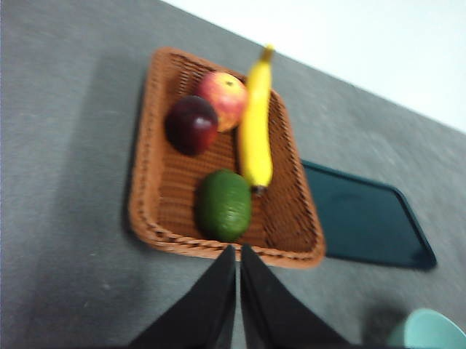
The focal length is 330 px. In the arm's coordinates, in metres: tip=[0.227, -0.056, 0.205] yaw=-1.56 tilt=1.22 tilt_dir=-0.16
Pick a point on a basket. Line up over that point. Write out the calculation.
Basket: at (160, 116)
Spot straight below the gripper: below the image
Offset right in the image ≈ -0.037 m
Offset up in the image ≈ 0.247 m
Image right, in the arm's axes = (cos(yaw), sin(yaw)) = (cos(-1.56), sin(-1.56)) = (0.011, -1.000)
Image up, in the arm's axes = (-sin(yaw), cos(yaw)) = (1.000, 0.011)
Move = offset right · image right + offset up · image up = -0.037 · (0.011, -1.000) + 0.247 · (1.000, 0.011) = (0.247, 0.040) m
Goal = tip + move = (0.227, -0.056) + (0.247, 0.040) = (0.474, -0.016) m
Length of the move = √(0.247² + 0.040²) = 0.250 m
Lined up already (within 0.02 m)? 0.250 ≥ 0.02, so no
